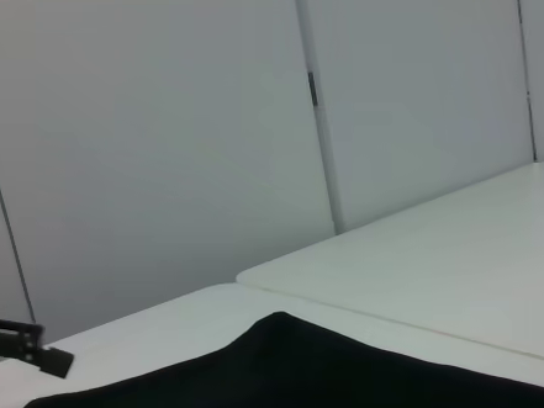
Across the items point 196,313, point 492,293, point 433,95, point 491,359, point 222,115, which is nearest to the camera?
point 491,359

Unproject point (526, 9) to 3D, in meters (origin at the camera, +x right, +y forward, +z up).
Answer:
(0.385, 1.136, 0.295)

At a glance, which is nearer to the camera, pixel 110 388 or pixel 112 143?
pixel 110 388

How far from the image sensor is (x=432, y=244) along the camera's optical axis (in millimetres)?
867

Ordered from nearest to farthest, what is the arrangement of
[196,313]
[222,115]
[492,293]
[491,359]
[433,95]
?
[491,359] → [492,293] → [196,313] → [222,115] → [433,95]

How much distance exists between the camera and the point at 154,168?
2.936 ft

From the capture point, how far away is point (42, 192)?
0.85 metres

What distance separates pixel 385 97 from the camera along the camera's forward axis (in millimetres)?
1034

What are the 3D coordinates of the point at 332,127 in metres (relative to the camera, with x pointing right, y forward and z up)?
(0.081, 0.994, 0.102)

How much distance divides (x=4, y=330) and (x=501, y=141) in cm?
86.3

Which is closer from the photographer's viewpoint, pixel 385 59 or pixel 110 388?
pixel 110 388

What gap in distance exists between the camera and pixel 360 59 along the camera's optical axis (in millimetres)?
1005

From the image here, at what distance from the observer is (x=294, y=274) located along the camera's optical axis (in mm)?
853

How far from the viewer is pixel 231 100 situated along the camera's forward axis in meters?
0.93

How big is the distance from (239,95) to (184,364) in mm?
409

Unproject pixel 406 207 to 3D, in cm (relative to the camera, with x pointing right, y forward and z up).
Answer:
(19.4, 107.3, -0.5)

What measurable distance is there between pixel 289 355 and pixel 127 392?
129 mm

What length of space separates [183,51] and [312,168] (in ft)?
0.76

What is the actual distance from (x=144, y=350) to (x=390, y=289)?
24.4 centimetres

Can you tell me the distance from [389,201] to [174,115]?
1.119 feet

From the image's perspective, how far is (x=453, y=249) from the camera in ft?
2.72

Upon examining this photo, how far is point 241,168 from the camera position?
94.2 cm
